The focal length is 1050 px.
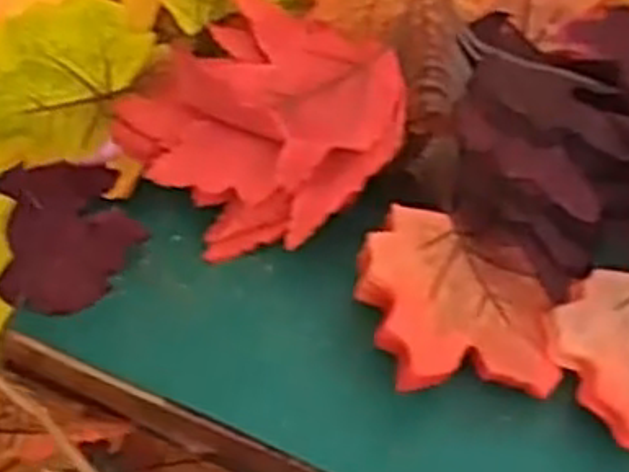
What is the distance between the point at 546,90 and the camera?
1.338ft

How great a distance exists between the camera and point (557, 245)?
38.9cm

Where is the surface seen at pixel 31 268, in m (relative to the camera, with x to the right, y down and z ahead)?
(-0.105, 0.012, 0.390)

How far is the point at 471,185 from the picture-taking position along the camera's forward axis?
401 millimetres

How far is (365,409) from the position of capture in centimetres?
38.7

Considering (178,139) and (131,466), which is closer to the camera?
(178,139)

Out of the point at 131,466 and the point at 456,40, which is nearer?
the point at 456,40

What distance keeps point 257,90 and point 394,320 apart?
0.106 meters

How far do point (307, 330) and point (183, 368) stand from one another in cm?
4.8

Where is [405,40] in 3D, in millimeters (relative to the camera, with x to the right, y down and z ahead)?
(35, -76, 408)

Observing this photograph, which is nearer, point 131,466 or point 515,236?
point 515,236

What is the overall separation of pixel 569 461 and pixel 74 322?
19.1cm

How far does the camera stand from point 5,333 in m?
0.384

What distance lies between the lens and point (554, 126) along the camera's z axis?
398mm

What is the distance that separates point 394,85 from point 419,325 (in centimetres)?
9.5

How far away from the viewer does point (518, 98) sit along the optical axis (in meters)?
0.404

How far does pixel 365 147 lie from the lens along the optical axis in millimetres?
402

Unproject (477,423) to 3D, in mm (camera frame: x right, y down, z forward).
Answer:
(61, 70, 392)

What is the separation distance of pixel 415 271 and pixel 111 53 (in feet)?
0.498

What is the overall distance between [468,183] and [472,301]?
4.5 centimetres

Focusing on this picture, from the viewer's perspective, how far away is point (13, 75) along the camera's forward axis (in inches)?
16.70
